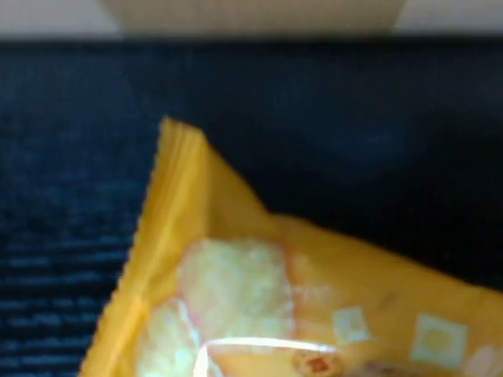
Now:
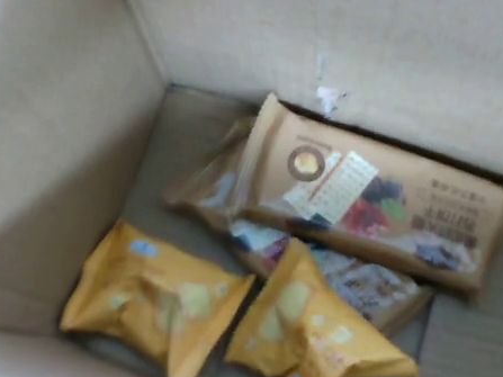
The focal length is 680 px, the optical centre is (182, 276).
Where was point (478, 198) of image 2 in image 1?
out of view
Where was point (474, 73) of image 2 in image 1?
out of view
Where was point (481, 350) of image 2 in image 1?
out of view
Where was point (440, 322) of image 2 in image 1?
out of view
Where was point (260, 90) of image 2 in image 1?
out of view
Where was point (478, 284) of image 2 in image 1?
out of view
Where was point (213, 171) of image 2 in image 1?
out of view
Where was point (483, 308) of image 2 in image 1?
out of view
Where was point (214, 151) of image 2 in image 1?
out of view
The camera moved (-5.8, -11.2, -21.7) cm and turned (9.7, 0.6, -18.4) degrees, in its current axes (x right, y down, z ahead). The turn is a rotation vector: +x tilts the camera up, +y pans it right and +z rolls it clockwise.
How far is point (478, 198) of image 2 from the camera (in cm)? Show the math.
Same point in image 1: out of view, so can't triangulate
Depth by eye ≈ 38.2 cm
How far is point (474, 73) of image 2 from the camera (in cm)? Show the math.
Same point in image 1: out of view, so can't triangulate
Depth by eye ≈ 28.1 cm
